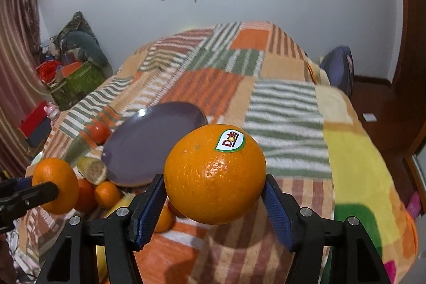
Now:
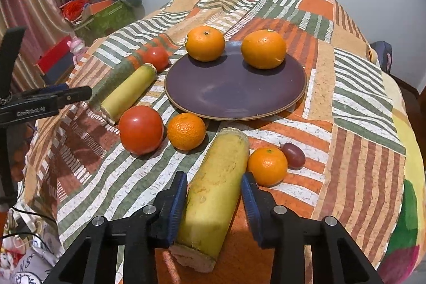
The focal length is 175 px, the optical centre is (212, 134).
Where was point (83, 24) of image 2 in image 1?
[58, 87]
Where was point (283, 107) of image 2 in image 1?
hidden
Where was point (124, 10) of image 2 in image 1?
[93, 71]
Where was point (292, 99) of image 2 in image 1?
hidden
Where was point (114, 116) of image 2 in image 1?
hidden
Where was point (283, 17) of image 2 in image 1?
[210, 65]
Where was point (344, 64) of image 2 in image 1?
[262, 97]
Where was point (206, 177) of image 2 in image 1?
hidden
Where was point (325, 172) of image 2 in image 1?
hidden
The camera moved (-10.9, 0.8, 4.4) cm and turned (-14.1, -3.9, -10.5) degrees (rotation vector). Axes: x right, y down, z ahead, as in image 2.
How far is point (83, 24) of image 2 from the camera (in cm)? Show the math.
Same point in image 1: (58, 87)
Lens distortion: too large to triangulate
Depth ≈ 93.5 cm
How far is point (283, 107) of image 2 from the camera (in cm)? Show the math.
Same point in image 1: hidden, so can't triangulate
Depth ≈ 16.6 cm
